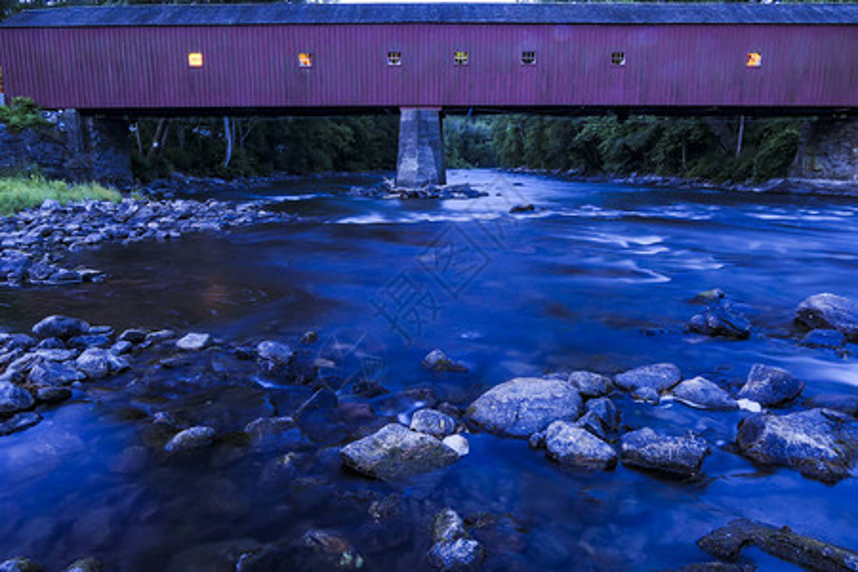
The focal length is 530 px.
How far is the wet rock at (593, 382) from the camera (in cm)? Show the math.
Edges: (567, 379), (613, 389)
Actual size ≈ 30.6 cm
Size in the image = √((613 - 567)² + (389 - 379)²) = 47 px
Distance = focal length · actual size / size in the image = 530 · 30.6 / 47 = 345.1 cm
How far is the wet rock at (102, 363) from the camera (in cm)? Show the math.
Edges: (77, 369), (123, 356)
Actual size ≈ 33.2 cm
Size in the image = √((123 - 77)² + (369 - 356)²) = 48 px
Distance = focal length · actual size / size in the image = 530 · 33.2 / 48 = 366.6 cm
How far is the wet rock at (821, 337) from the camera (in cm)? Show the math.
Edges: (801, 340), (846, 342)
Actual size ≈ 36.5 cm
Size in the image = √((846 - 801)² + (342 - 340)²) = 45 px
Distance = focal length · actual size / size in the image = 530 · 36.5 / 45 = 429.9 cm
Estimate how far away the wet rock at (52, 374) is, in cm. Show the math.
Edges: (27, 375), (84, 375)
Actual size ≈ 37.1 cm
Size in the image = 84 - 27 = 57 px
Distance = focal length · actual size / size in the image = 530 · 37.1 / 57 = 345.0 cm
